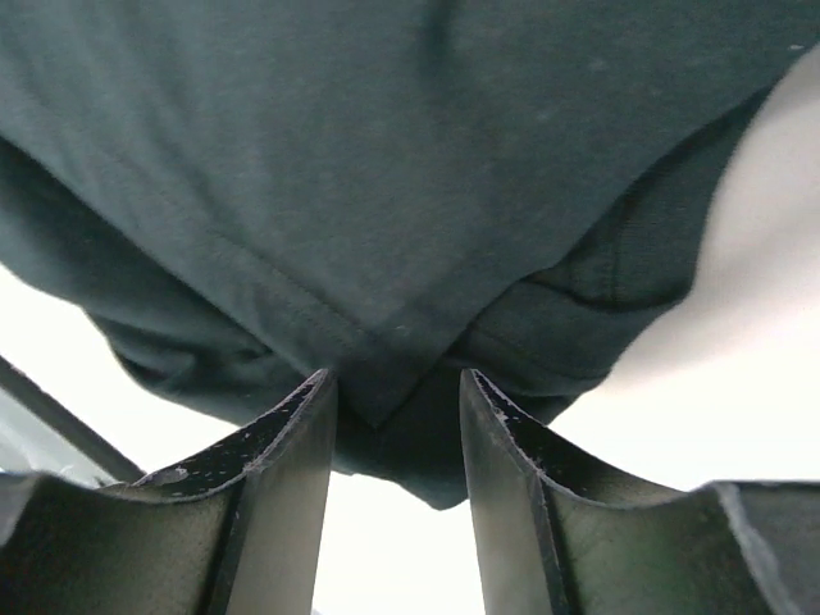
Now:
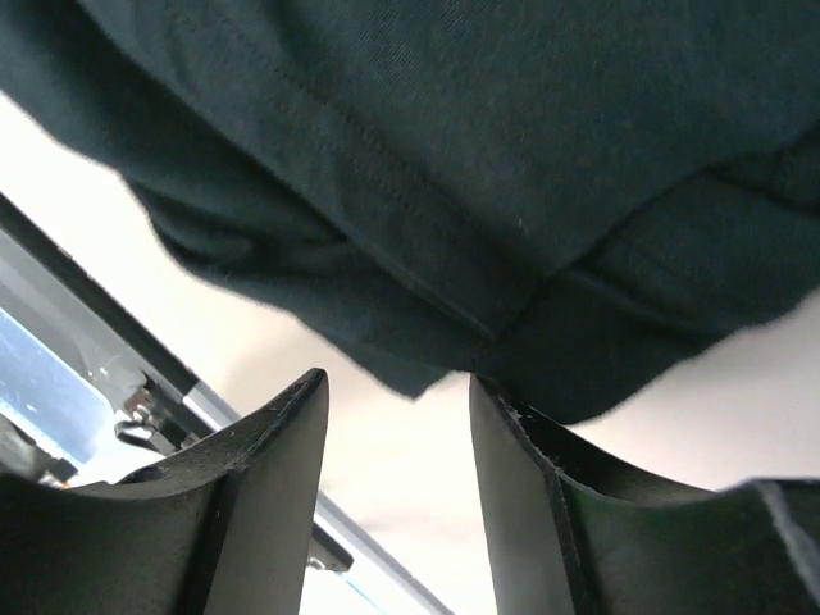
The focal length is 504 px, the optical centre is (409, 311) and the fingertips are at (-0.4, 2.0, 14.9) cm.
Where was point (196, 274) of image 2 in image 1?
[154, 390]
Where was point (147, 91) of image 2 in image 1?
[105, 240]
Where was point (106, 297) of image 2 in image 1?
[60, 409]
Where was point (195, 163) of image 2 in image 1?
[144, 294]
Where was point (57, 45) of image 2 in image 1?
[28, 211]
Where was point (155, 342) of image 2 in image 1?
[109, 448]
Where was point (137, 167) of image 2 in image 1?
[97, 300]
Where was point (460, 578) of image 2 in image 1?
out of view
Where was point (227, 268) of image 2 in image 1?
[179, 383]
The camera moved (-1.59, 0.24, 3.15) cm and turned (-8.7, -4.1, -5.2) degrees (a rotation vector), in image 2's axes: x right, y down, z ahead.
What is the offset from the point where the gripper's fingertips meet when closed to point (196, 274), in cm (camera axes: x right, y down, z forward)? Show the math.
Same point in image 1: (154, 390)
Lens distortion: too large to triangulate
Depth by eye ≈ 15.1 cm
Right of the camera = (x - centre x) · depth / focal length = (196 - 409) · 15.1 / 504 = -6.4 cm
Down from the camera = (y - centre y) · depth / focal length = (274 - 311) · 15.1 / 504 = -1.1 cm
Offset = (right, down, depth) - fingertips = (-6.4, -1.1, 15.1) - (-0.4, 2.0, 14.9) = (-6.0, -3.1, 0.2) cm
Between the fingers? no
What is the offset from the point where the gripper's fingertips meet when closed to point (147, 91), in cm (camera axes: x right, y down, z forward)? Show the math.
Same point in image 1: (105, 240)
Lens distortion: small
With the camera's turn undone = (105, 240) rotated by (8.7, 4.1, 5.2) degrees = (153, 138)
Disparity in y = 138 - 91 = 47 px
Pixels from centre = 138 - 311 = -173 px
Depth = (focal length · move down - pixels from centre · move ahead) / disparity = (504 · 0.24 - (-173) · 3.15) / 47 = (120.96 - (-544.95)) / 47 = 665.91 / 47 = 14.2 cm
Right of the camera ≈ -7.5 cm
Down from the camera ≈ -6.3 cm
Offset = (right, down, depth) - fingertips = (-7.5, -6.3, 14.2) - (-0.4, 2.0, 14.9) = (-7.1, -8.3, -0.7) cm
Between the fingers? no
